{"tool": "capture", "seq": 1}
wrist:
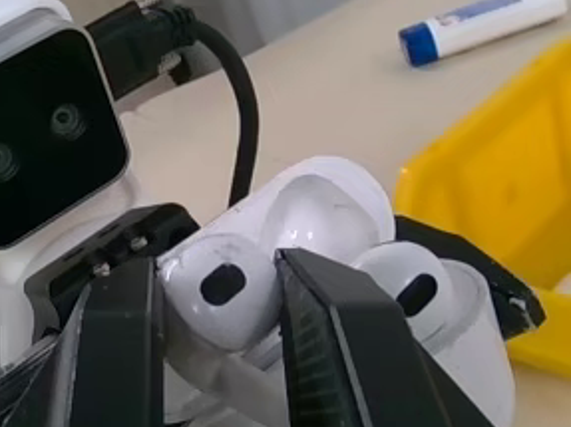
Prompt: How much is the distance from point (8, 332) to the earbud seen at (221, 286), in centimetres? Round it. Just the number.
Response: 11

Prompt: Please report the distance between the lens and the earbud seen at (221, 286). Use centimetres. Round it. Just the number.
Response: 10

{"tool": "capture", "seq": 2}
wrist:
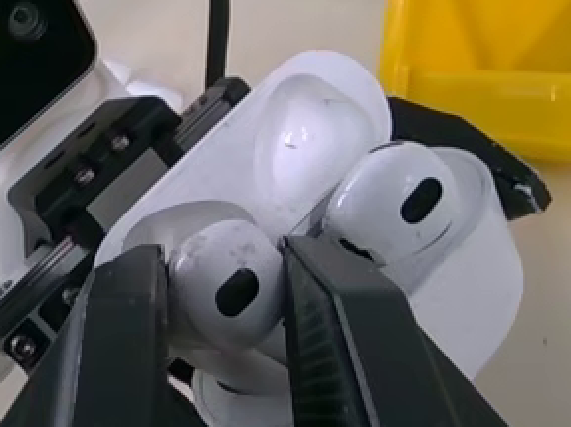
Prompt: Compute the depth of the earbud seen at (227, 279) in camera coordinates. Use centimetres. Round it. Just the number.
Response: 10

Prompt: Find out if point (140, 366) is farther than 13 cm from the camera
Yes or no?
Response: no

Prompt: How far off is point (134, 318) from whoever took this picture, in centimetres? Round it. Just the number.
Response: 7

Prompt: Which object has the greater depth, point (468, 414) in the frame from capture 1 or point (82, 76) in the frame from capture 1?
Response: point (82, 76) in the frame from capture 1

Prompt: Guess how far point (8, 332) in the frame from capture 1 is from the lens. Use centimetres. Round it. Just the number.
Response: 19

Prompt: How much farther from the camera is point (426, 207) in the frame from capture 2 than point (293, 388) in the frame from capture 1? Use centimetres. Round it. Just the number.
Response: 4

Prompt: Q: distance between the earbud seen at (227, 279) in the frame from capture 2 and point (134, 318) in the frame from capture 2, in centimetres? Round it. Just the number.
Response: 3

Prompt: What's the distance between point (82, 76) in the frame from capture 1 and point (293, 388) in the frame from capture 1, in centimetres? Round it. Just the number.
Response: 11

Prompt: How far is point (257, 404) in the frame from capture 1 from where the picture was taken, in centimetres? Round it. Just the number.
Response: 10

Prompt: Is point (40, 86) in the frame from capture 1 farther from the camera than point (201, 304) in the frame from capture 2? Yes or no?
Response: yes

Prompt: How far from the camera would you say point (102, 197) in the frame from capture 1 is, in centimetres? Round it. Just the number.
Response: 19

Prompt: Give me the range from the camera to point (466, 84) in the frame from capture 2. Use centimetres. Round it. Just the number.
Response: 30

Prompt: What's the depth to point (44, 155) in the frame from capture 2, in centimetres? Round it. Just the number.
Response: 17

